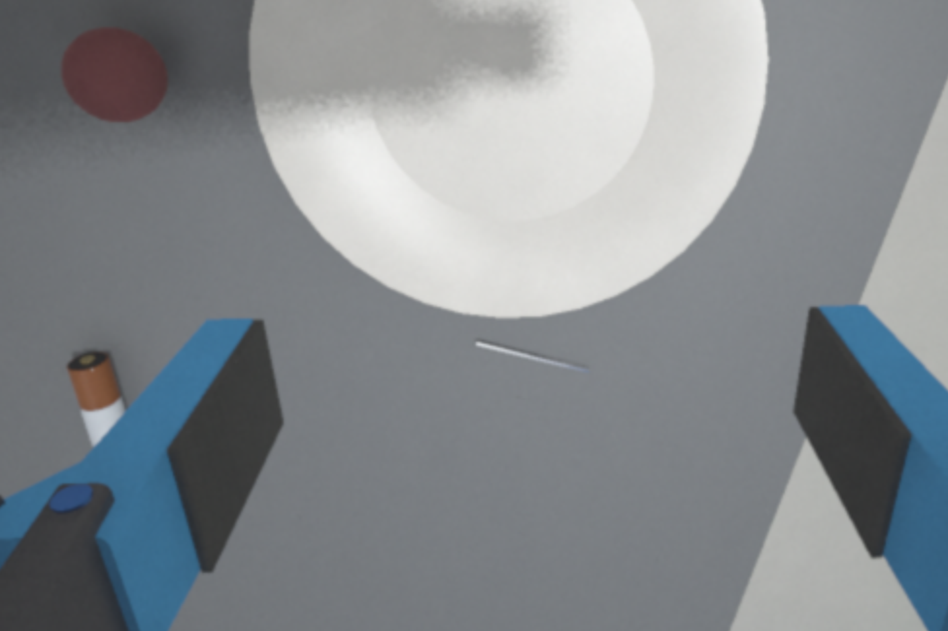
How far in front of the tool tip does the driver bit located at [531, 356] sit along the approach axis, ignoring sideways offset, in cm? Something like 24.5 cm.
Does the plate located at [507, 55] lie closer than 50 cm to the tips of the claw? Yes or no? Yes.
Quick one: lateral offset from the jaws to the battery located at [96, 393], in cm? I'd say 24.3 cm left.
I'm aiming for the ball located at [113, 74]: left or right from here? The answer is left.
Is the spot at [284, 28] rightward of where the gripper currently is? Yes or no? No.
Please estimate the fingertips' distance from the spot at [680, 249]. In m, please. Around 0.259 m, I'd say.
